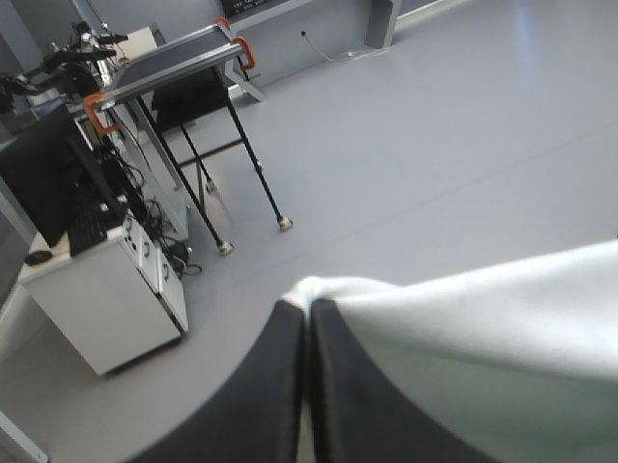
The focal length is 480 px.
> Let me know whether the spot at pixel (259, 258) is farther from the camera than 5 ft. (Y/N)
Y.
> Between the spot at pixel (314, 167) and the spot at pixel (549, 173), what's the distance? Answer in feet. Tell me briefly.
roughly 5 ft
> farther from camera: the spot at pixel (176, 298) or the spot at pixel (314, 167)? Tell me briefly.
That would be the spot at pixel (314, 167).
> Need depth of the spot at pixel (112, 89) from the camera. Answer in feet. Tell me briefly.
Estimated at 7 ft.
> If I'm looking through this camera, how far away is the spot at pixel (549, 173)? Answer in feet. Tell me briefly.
The depth is 7 ft.
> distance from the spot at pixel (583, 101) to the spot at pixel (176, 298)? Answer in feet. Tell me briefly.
Roughly 8 ft in a straight line.
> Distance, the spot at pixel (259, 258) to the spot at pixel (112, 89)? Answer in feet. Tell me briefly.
Around 4 ft, point to point.
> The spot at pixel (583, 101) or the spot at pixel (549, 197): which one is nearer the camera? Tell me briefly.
I'd say the spot at pixel (549, 197).
